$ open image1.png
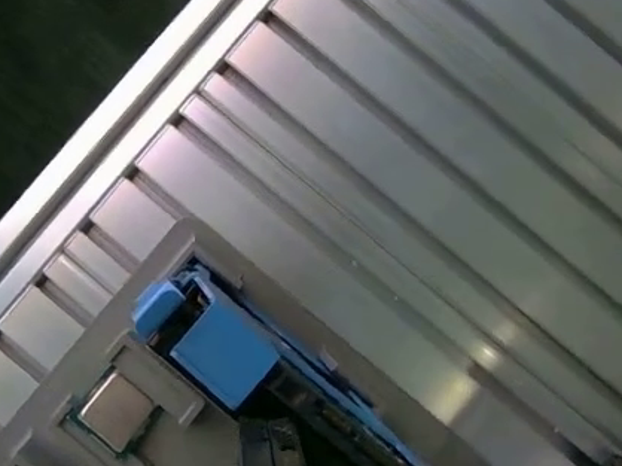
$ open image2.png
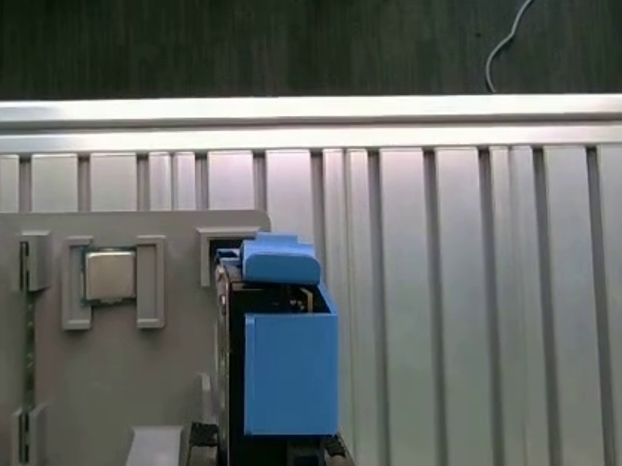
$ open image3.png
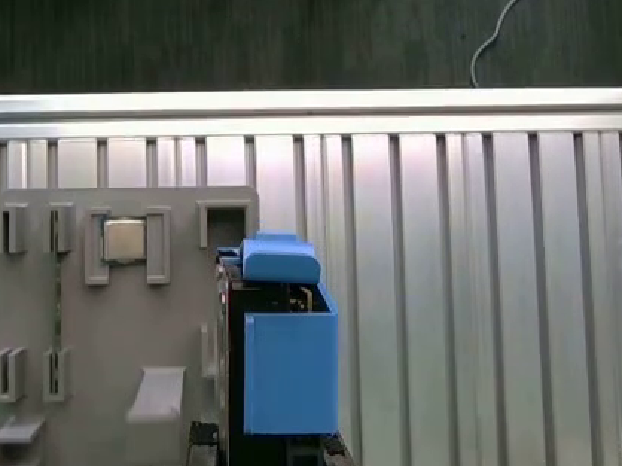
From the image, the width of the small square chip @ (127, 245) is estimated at 0.03 m.
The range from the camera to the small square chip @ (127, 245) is 0.45 m.
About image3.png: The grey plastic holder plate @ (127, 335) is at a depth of 0.45 m.
